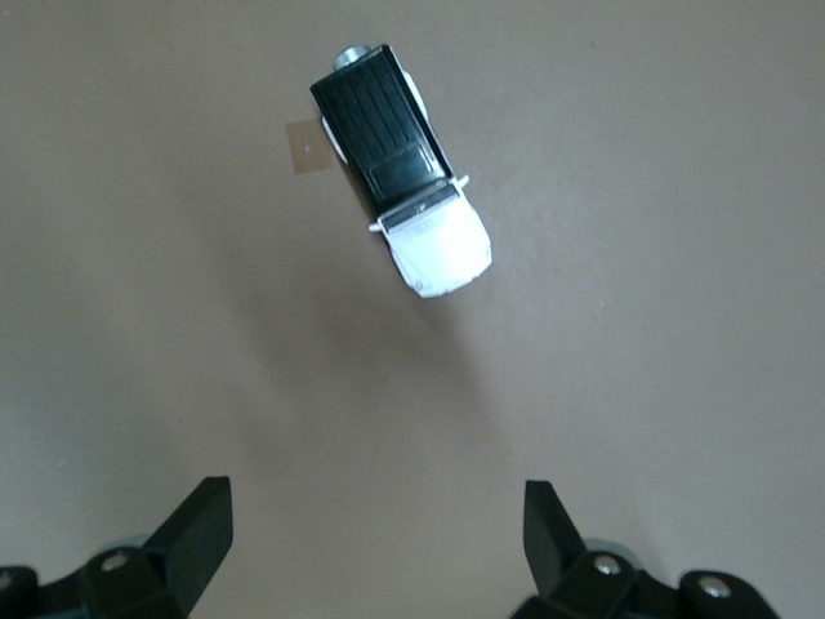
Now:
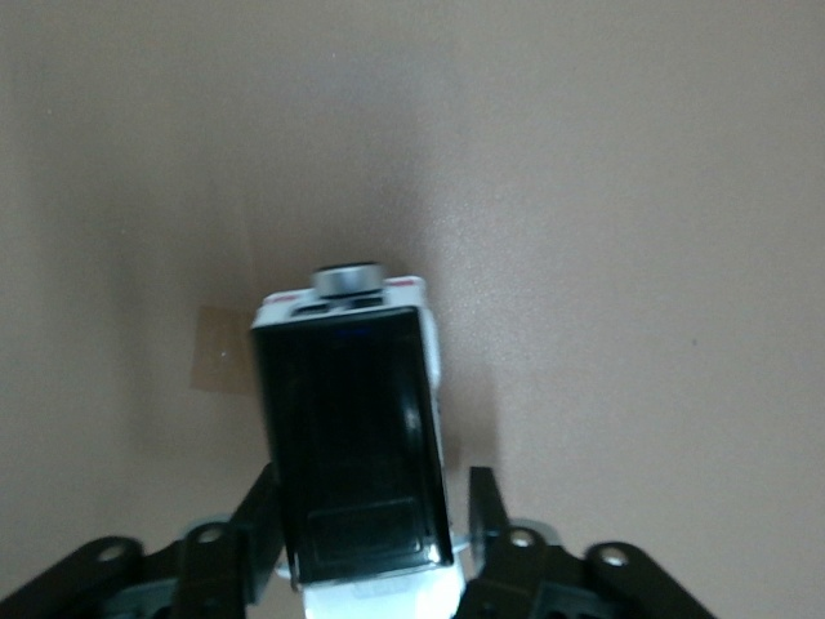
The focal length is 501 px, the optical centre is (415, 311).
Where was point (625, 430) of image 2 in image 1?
[562, 119]
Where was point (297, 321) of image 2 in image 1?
[330, 75]
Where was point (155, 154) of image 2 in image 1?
[231, 43]
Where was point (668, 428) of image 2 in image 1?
[591, 109]
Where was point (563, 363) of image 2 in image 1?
[507, 87]
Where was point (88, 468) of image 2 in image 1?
[251, 237]
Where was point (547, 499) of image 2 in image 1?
[524, 179]
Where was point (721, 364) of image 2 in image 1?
[615, 55]
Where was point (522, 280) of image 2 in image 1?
[464, 43]
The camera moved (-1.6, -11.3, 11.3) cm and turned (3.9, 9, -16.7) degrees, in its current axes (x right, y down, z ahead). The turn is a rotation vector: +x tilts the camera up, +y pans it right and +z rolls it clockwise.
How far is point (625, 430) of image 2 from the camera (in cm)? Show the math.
Match in image 1: (562, 119)
Lens distortion: small
Corrected for the turn = (562, 119) rotated by (-3.9, -9, 16.7) degrees = (519, 199)
Parallax in y = 199 − 430 = -231 px
Pixels from centre = 199 − 311 = -112 px
Depth = (focal length × move down − pixels from centre × move ahead) ÷ parallax = (501 × (-11.3) − (-112) × 11.3) ÷ (-231) = (-5661.3 − (-1265.6)) ÷ (-231) = -4395.7 ÷ (-231) = 19.0 cm
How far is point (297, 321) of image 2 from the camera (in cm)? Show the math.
Match in image 1: (330, 75)
Lens distortion: small
Corrected for the turn = (330, 75) rotated by (-3.9, -9, 16.7) degrees = (319, 84)
Parallax in y = 84 − 321 = -237 px
Pixels from centre = 84 − 311 = -227 px
Depth = (focal length × move down − pixels from centre × move ahead) ÷ parallax = (501 × (-11.3) − (-227) × 11.3) ÷ (-237) = (-5661.3 − (-2565.1)) ÷ (-237) = -3096.2 ÷ (-237) = 13.1 cm
